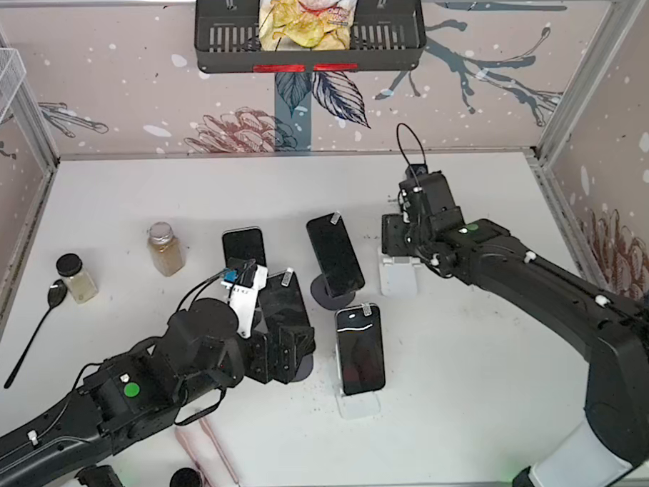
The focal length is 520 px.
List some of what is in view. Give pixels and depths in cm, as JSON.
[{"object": "brown spice glass jar", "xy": [168, 258], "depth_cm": 98.0}, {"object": "black-lid jar on rail", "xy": [186, 483], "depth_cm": 70.1}, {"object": "black spoon", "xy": [56, 293], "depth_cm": 98.8}, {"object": "black-lid spice jar", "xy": [81, 285], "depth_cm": 94.3}, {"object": "black wire basket", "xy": [388, 33], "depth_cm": 95.9}]
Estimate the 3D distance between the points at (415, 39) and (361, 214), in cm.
37.7
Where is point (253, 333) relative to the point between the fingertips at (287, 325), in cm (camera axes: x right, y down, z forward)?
-4.5, -1.2, -9.2
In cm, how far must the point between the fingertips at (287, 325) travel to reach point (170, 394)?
22.6
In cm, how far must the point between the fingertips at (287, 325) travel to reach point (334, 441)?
24.8
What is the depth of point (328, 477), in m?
0.789
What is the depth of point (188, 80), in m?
1.133
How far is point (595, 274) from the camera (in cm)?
107.6
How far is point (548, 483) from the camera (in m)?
0.628
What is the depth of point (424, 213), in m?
0.717
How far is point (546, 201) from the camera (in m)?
1.165
